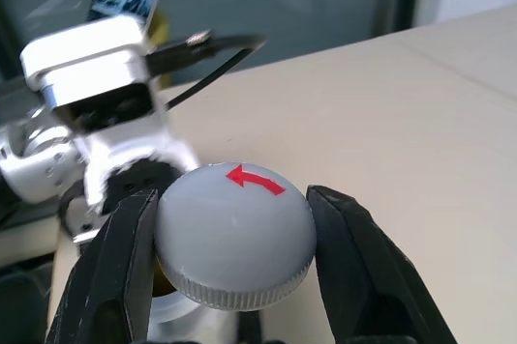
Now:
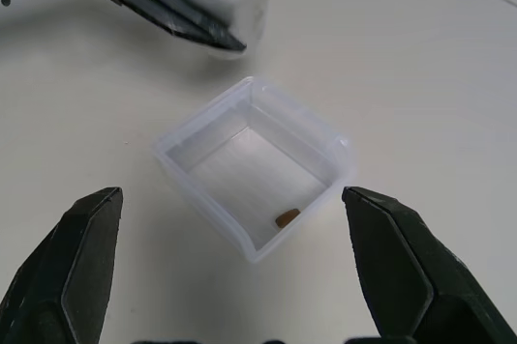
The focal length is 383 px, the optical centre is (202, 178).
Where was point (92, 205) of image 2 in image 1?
on the gripper
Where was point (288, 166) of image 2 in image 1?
out of view
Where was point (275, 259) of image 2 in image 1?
out of view
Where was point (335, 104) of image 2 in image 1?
out of view
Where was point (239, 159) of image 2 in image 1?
out of view
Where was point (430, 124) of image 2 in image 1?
out of view
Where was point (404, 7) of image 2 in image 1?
out of view
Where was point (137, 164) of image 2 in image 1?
out of view
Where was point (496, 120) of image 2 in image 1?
out of view
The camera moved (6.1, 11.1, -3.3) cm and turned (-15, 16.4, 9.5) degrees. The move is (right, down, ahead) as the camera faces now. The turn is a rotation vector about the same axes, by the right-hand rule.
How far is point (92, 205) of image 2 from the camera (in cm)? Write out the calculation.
In image 1: it moves with the camera, so can't triangulate
Depth by eye ≈ 10.6 cm
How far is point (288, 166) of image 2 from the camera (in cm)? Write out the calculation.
In image 1: out of view, so can't triangulate
Depth by eye ≈ 29.4 cm
